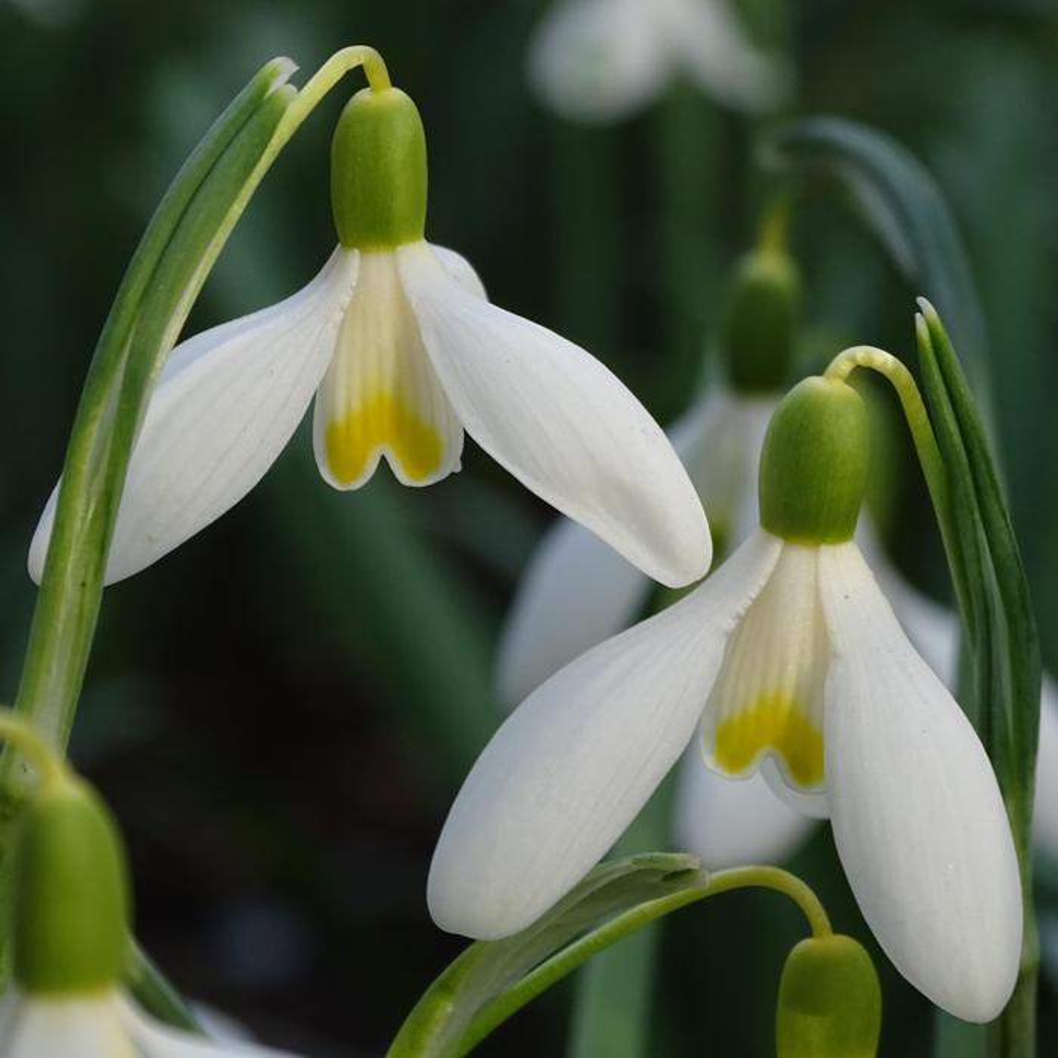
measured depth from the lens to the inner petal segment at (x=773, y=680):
17 centimetres
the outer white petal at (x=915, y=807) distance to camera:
16 centimetres
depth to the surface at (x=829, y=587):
17 centimetres
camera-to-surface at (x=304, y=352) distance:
17 centimetres
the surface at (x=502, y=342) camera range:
17 centimetres
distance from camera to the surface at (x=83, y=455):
17 centimetres
